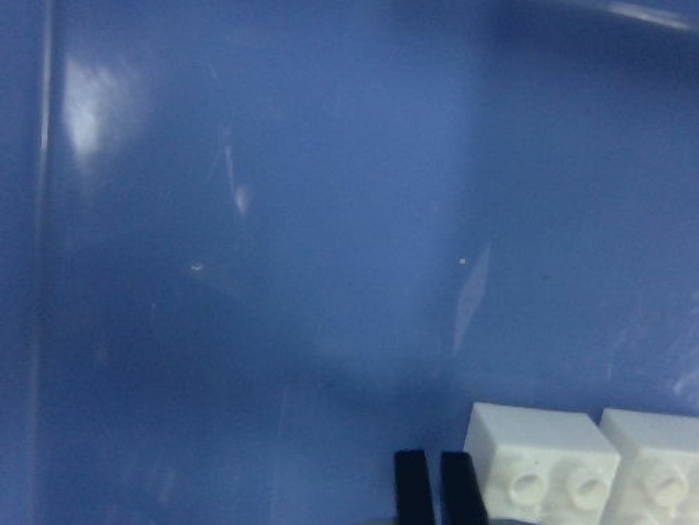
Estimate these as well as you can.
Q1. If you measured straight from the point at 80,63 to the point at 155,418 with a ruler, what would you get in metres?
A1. 0.082 meters.

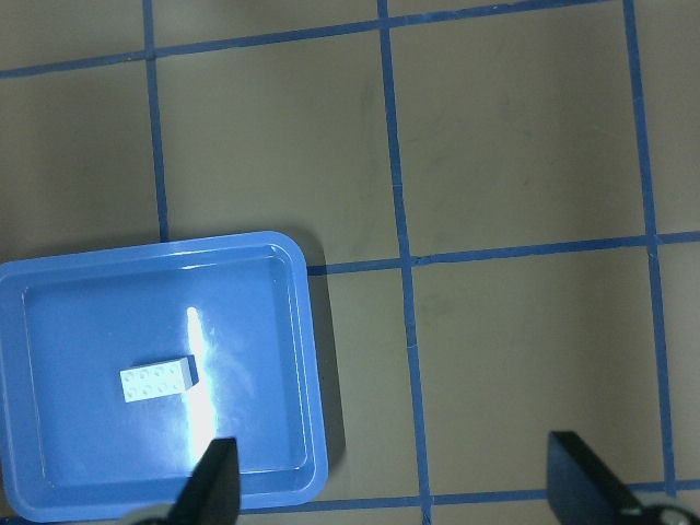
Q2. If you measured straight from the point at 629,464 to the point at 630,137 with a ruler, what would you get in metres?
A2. 0.320 meters.

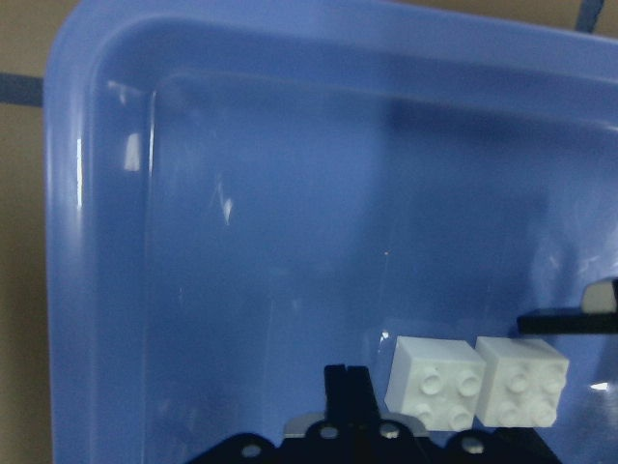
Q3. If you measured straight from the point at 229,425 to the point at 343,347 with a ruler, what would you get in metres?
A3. 0.060 meters.

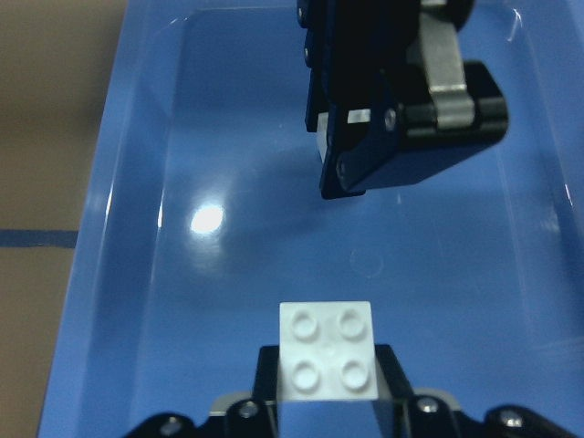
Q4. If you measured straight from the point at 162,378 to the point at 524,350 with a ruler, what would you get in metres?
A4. 0.167 meters.

